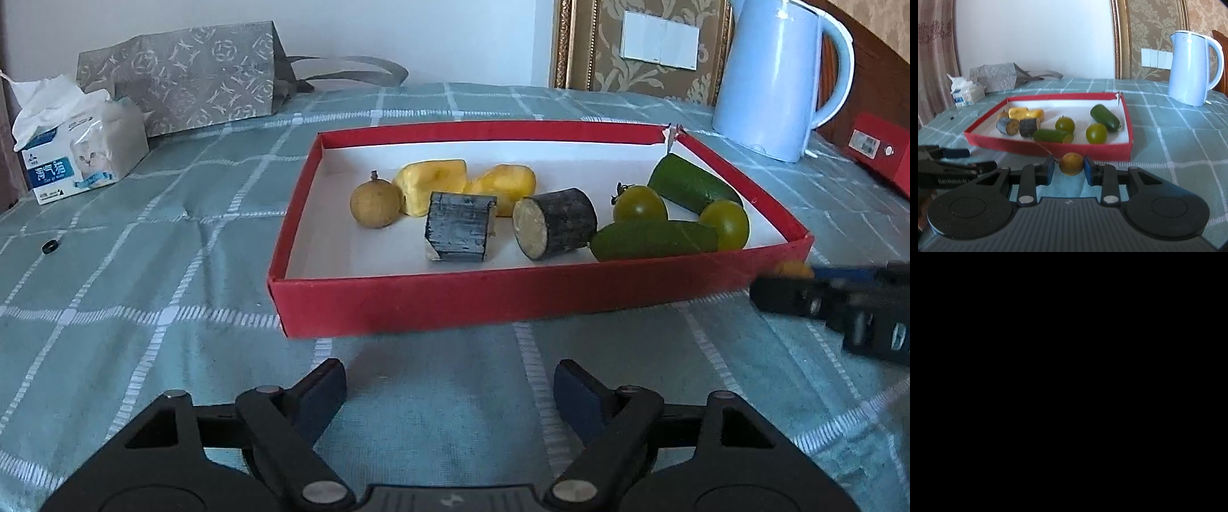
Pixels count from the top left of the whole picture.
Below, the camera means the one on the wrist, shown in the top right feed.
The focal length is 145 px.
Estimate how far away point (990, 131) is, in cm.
29.9
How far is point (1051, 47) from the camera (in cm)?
74.6
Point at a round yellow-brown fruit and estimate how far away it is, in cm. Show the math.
Position in the image: (1071, 164)
Opposite edges: (1071, 152), (1071, 176)
Size in pixels = 176 - 152 = 24 px
Actual size ~ 2.2 cm
Distance = focal length * actual size / size in pixels = 145 * 2.2 / 24 = 13.3 cm
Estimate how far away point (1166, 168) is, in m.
0.166
